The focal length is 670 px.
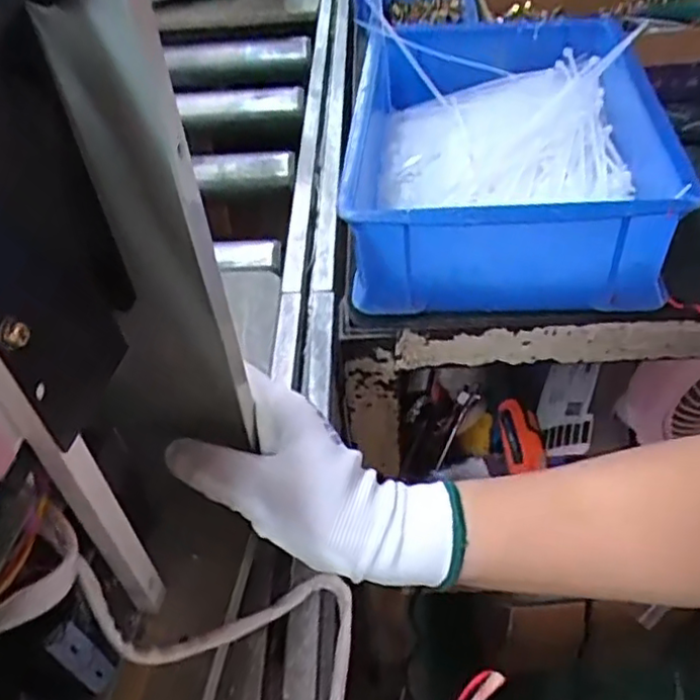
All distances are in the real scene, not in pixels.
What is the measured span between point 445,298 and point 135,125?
0.258m

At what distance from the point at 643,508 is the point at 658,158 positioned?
266mm

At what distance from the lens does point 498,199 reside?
502mm

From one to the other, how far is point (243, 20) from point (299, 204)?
58.7cm

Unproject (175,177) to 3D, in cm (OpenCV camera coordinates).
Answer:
(-6.1, -6.0, 23.4)

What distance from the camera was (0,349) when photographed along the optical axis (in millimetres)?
192

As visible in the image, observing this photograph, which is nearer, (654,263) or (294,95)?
(654,263)

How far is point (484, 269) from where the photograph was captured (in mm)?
414

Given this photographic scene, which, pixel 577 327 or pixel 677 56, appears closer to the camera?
pixel 577 327

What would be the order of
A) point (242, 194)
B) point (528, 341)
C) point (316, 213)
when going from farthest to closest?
point (242, 194) → point (316, 213) → point (528, 341)

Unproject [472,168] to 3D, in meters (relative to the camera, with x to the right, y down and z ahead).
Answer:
(0.088, -0.130, 0.484)

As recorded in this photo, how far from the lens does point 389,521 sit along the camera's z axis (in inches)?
12.39

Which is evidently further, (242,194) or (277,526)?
(242,194)

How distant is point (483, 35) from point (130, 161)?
19.28 inches

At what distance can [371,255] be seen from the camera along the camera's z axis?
1.360 ft

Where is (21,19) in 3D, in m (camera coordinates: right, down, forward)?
(-0.098, -0.098, 0.201)

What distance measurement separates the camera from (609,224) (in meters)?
0.377

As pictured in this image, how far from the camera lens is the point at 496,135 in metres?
0.518

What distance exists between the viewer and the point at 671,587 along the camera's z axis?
12.41 inches

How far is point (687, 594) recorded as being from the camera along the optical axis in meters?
0.315

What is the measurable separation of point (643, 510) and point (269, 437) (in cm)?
17.8

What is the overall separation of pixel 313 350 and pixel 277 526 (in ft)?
0.604

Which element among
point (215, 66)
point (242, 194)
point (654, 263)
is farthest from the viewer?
point (215, 66)
